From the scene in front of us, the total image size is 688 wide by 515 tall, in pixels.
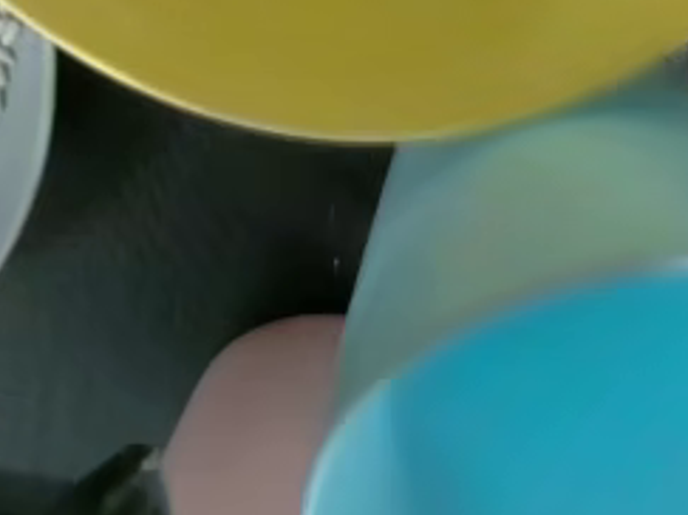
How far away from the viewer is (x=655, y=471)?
14.4 cm

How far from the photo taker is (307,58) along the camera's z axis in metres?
0.123

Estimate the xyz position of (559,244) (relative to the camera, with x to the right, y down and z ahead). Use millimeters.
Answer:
(21, -1, 87)

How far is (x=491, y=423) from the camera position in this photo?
0.507 feet

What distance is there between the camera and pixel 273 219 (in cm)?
18.2

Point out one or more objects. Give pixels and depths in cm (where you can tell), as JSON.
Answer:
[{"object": "small blue cup", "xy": [666, 420], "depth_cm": 14.8}, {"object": "pink cup", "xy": [250, 434]}]

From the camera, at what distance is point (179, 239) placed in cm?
18.6

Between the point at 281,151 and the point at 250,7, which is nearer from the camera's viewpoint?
the point at 250,7

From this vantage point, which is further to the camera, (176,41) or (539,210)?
(176,41)

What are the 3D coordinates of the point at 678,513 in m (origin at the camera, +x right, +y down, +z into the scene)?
(0.050, 0.038, 0.138)

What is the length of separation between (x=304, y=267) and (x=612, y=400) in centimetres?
6.7

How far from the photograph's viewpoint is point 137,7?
0.118m

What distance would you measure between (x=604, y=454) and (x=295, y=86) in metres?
0.079

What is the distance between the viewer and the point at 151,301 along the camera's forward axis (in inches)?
7.71

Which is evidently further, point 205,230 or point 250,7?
point 205,230

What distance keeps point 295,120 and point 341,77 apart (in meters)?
0.010

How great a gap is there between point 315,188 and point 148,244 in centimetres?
3.6

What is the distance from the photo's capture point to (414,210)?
4.51 inches
